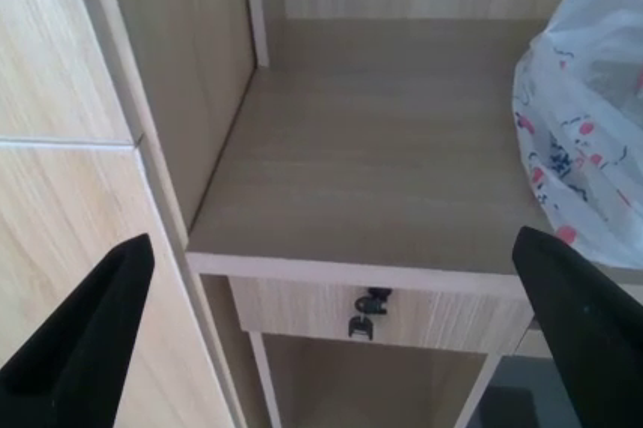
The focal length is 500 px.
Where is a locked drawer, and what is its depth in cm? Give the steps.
Location: (467, 322)
Opposite edges: (236, 304), (526, 326)
Size in the image = sqrt((526 - 236)**2 + (326 - 304)**2) = 291 px
Physical size ~ 28.2 cm
Distance from the camera = focal length * physical size / size in the image = 500 * 28.2 / 291 = 48.5 cm
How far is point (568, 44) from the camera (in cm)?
45.2
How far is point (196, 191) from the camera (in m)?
0.454
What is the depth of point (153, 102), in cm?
35.1
